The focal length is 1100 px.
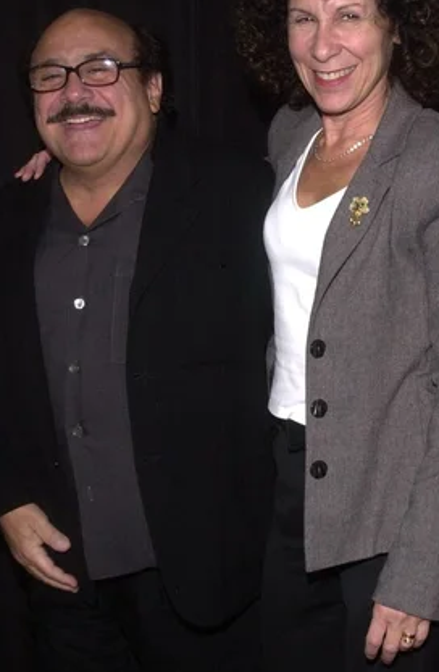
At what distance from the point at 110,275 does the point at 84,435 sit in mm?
289

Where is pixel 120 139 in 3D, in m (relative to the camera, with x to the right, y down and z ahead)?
(-0.18, -0.35, 1.96)

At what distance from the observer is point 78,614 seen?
215cm

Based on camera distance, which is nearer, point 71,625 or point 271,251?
point 271,251

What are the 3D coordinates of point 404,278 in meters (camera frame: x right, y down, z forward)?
(0.28, -0.09, 1.66)

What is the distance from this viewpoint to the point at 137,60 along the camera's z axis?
6.58 feet

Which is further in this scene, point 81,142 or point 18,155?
point 18,155

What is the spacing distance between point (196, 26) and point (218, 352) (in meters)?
0.78

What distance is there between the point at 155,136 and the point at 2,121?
1.44ft

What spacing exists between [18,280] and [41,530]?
0.46m

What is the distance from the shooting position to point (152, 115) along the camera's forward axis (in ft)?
6.75

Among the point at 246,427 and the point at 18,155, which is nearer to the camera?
the point at 246,427

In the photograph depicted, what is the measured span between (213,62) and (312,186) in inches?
26.0

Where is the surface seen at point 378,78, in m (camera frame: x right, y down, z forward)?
(0.25, -0.41, 1.77)

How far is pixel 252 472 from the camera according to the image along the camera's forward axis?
201 cm

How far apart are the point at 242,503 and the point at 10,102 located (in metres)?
0.97

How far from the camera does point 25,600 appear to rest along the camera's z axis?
8.38 ft

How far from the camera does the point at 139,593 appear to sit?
6.75 feet

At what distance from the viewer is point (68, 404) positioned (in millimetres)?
1964

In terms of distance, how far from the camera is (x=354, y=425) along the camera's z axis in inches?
67.4

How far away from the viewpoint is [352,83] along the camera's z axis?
5.74ft
